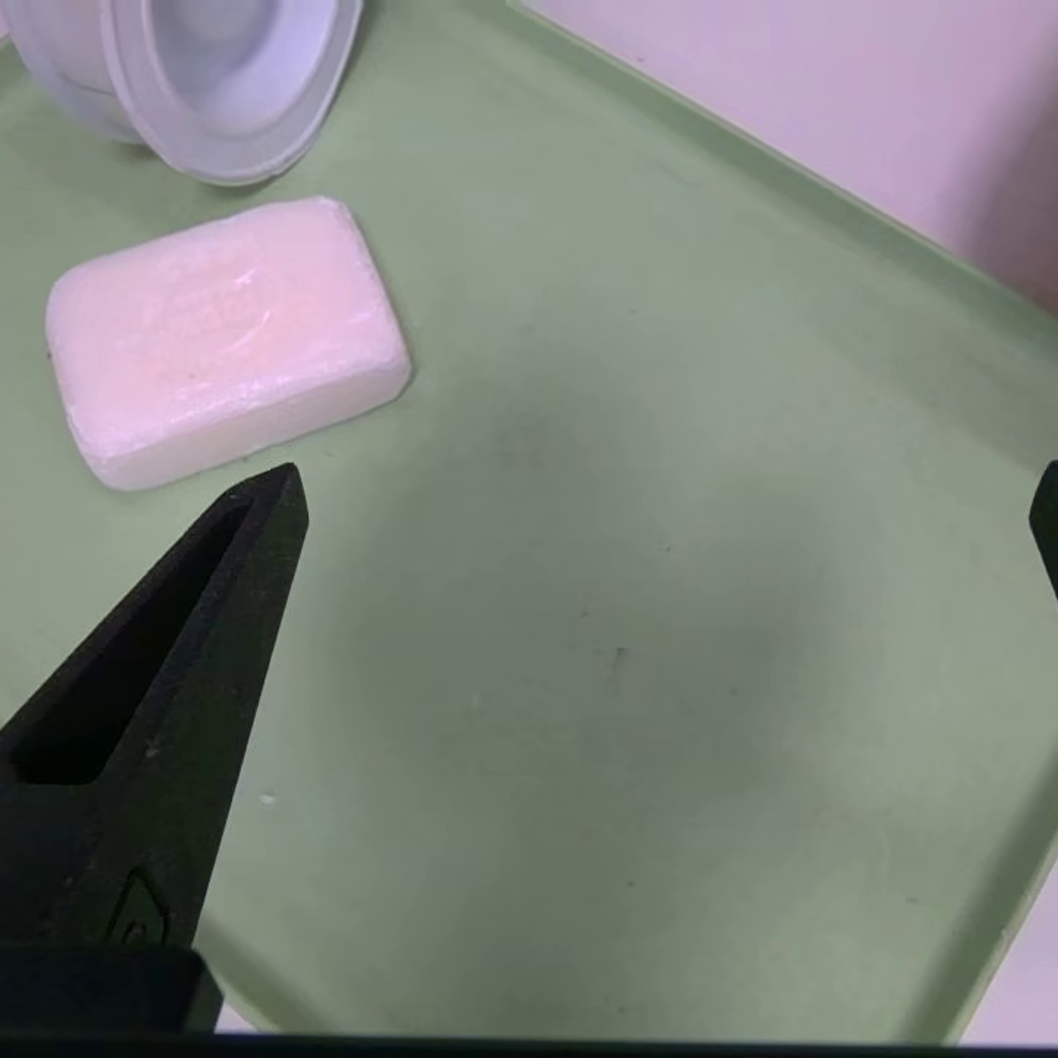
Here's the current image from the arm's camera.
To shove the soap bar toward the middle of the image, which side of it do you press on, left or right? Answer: left
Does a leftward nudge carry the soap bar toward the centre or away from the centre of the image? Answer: away from the centre
